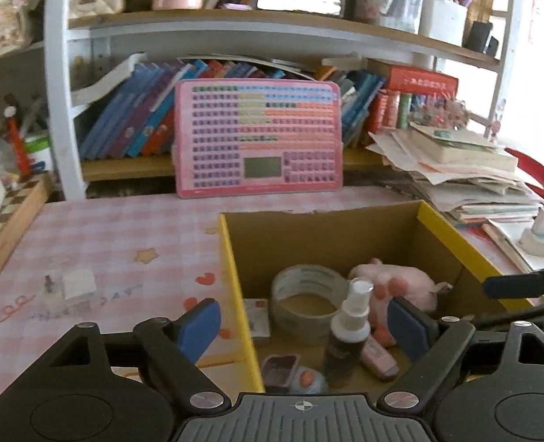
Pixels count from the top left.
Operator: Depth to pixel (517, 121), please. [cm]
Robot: From where the picture was taken, pixel (517, 121) is about 102.9 cm away.
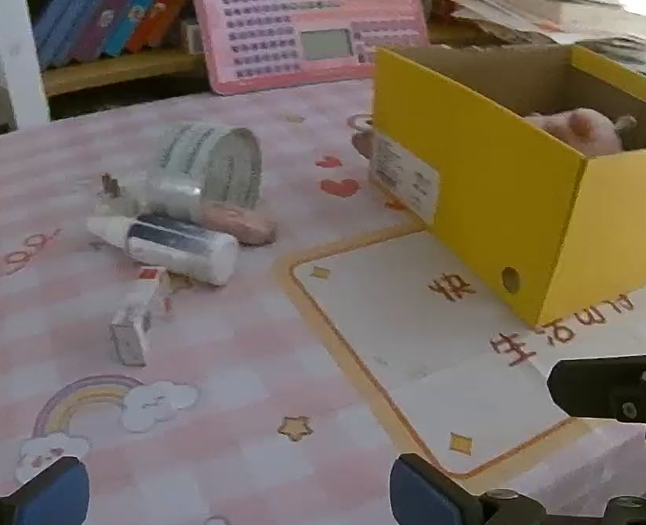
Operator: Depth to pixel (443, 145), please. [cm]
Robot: From where the picture was taken, pixel (443, 145) is about 39.9 cm away.
